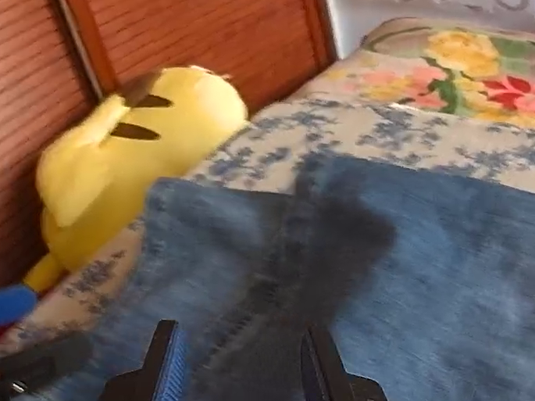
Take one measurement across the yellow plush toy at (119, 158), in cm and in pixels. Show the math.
Actual span ≈ 36.1 cm
Endpoints: (42, 226), (215, 75)
Span in the image = √((215 − 42)² + (226 − 75)²) = 230 px
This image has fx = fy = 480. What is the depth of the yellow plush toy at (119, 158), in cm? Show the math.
Distance from the camera = focal length × actual span / span in the image = 480 × 36.1 / 230 = 75.3 cm
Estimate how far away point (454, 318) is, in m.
0.20
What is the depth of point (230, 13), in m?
1.04
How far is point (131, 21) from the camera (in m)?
0.85
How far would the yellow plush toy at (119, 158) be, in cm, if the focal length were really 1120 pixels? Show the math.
Distance from the camera = focal length × actual span / span in the image = 1120 × 36.1 / 230 = 175.8 cm
